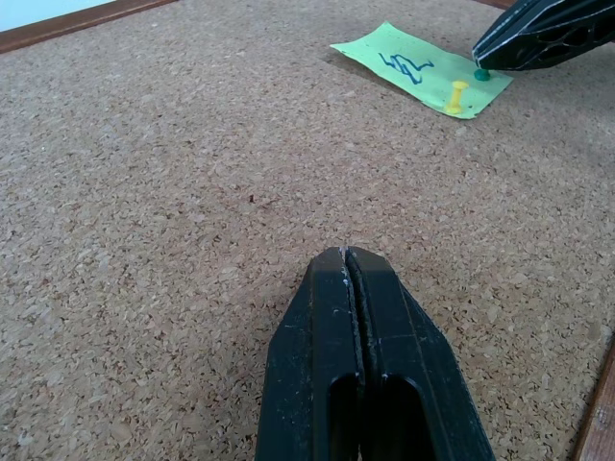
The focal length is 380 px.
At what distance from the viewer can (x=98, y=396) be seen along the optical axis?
3.37 inches

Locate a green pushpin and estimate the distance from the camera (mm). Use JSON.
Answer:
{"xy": [480, 74], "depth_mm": 178}

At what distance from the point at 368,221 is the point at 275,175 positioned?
3.6cm

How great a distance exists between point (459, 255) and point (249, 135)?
0.284ft

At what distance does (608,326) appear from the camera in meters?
0.100

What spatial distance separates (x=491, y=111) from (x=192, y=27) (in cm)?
15.8

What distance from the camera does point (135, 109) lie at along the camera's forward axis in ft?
0.505

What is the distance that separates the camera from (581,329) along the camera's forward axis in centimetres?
9.9

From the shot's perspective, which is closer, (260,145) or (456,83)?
(260,145)

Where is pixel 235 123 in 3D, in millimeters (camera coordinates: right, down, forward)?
(-27, -42, 150)

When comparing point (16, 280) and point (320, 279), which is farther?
point (16, 280)

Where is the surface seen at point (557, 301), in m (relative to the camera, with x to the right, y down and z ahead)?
(0.071, 0.020, 0.104)

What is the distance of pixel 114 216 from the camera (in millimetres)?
118

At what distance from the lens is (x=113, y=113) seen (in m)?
0.152

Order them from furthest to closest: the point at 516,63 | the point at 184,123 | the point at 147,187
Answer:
the point at 516,63, the point at 184,123, the point at 147,187

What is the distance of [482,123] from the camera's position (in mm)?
157

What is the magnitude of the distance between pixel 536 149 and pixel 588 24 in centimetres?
5.6

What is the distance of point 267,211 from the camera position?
0.398ft
